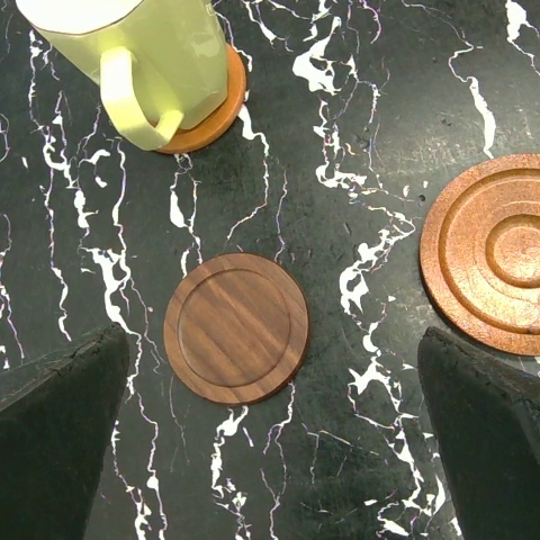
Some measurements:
required jaw opening for the dark brown coaster near (236, 314) = 88 mm.
